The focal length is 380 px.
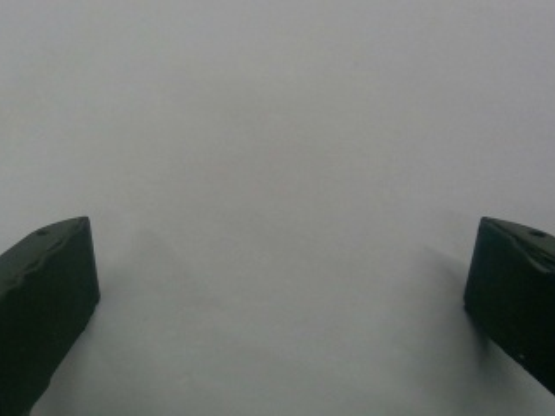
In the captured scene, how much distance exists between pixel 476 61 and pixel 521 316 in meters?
0.104

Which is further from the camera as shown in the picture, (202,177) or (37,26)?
(37,26)

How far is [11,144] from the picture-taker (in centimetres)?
11.2

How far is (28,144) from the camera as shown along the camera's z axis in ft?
0.370

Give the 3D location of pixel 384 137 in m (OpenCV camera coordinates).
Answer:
(0.034, -0.023, 0.124)

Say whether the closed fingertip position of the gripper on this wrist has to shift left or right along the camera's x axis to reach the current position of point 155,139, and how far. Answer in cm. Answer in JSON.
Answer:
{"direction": "left", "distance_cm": 3.9}

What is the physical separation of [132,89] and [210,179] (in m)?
0.046

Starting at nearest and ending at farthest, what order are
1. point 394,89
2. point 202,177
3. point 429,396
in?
point 429,396 → point 202,177 → point 394,89

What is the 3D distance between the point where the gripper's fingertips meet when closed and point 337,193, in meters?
0.022

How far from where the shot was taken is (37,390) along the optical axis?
62 mm

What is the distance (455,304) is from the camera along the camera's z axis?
101mm

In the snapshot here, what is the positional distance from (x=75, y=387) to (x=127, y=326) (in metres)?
0.017

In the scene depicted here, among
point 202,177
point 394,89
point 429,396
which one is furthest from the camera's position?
point 394,89

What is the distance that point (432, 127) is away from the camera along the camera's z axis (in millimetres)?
128

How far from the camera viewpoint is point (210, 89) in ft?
0.422

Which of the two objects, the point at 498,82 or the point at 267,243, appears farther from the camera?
the point at 498,82

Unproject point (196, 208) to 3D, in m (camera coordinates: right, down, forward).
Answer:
(-0.023, 0.000, 0.108)

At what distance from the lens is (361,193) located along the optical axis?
4.50 inches

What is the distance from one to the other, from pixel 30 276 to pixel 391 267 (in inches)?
3.34

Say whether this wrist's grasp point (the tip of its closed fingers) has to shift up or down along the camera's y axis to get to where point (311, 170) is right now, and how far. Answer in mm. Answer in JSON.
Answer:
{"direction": "up", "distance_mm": 20}

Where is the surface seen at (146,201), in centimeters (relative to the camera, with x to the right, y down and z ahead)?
(-3.8, -0.2, 10.7)

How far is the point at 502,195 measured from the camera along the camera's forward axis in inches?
4.63

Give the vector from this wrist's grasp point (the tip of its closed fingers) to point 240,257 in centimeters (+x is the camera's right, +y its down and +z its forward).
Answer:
(-1.0, 0.5, -1.0)

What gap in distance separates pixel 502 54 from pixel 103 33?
14.9cm

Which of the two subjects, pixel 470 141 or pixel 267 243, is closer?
pixel 267 243

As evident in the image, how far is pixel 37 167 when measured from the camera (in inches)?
4.31

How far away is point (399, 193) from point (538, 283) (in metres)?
0.048
